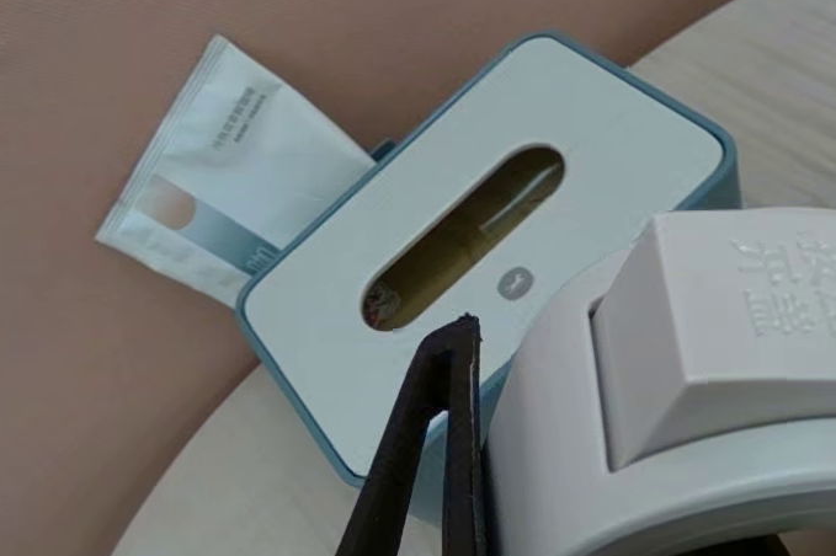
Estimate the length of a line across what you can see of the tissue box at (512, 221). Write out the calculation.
Actual span ≈ 17.5 cm
Edges: (296, 410), (661, 92)
Span in the image = √((661 - 296)² + (410 - 92)²) = 484 px
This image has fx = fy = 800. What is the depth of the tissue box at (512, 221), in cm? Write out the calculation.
Distance from the camera = focal length × actual span / span in the image = 800 × 17.5 / 484 = 28.9 cm
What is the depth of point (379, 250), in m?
0.317
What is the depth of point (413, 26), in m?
0.362
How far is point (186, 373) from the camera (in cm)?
43.0
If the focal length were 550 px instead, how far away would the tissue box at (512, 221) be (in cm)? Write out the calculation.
Distance from the camera = focal length × actual span / span in the image = 550 × 17.5 / 484 = 19.9 cm
